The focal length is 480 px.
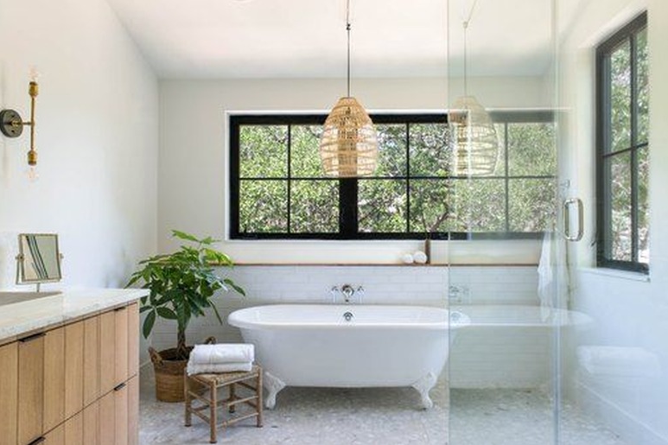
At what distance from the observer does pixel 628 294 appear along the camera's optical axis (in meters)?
2.38

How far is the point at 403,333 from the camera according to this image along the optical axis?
3.05 m

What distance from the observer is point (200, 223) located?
4.13 meters

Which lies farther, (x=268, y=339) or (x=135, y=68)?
(x=135, y=68)

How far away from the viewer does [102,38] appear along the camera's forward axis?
325 cm

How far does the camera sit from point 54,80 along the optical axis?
8.94ft

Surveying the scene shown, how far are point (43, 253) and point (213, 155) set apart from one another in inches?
75.2

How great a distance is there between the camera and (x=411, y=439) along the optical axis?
2.76 metres

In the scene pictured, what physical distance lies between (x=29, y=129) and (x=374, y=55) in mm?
2467

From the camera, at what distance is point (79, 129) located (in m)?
2.98

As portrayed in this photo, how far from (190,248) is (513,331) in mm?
2366

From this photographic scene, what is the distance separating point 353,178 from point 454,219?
1.09m

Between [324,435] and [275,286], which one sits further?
[275,286]

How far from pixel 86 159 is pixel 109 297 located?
1.34 m

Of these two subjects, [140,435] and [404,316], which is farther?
[404,316]

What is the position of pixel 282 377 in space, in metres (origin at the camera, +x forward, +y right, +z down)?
(3.17, -0.34, 1.02)

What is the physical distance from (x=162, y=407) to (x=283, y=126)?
8.05 ft

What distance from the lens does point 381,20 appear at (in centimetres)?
343

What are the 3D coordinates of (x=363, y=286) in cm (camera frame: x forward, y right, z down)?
(401, 25, 53)

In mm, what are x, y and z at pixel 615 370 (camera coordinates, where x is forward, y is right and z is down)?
(2436, 1431, 750)

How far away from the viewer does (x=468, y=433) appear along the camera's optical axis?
265cm
